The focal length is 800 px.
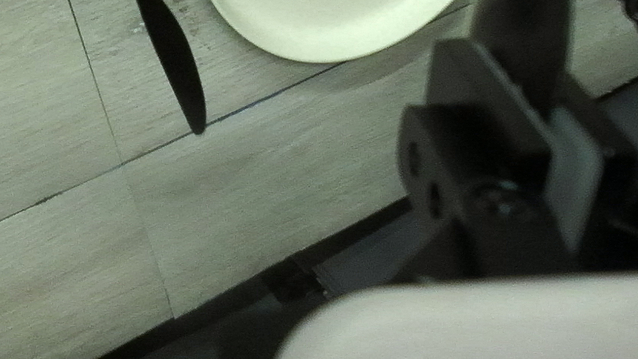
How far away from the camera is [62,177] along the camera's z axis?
1.684 feet

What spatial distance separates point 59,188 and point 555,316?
46.9 centimetres

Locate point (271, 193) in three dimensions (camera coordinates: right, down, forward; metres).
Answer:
(-0.037, 0.011, 0.625)

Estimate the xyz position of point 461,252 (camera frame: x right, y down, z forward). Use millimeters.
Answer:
(19, 10, 122)

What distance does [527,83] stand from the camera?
0.15m

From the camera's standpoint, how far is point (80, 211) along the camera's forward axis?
1.758 ft

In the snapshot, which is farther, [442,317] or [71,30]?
[71,30]

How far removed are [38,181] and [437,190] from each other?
16.20 inches

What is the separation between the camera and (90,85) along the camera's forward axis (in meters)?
0.49

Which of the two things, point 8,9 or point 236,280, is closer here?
point 8,9

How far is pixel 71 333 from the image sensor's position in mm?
590

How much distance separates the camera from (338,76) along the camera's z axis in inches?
23.58

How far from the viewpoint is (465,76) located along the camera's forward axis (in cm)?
15.0

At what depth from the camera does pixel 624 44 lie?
76.3 cm

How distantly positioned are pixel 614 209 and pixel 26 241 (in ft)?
1.51

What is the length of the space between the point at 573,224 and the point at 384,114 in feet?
1.68

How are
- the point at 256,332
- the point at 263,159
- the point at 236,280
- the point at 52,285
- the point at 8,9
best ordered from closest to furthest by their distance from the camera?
the point at 256,332 → the point at 8,9 → the point at 52,285 → the point at 263,159 → the point at 236,280

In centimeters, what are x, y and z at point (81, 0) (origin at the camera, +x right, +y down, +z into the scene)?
(-13.8, -10.4, 45.6)

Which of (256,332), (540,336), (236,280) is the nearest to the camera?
(540,336)

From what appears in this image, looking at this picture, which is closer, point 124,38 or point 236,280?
point 124,38

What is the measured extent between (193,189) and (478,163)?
453mm

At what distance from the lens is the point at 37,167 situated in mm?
499

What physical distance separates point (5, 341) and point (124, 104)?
7.69 inches
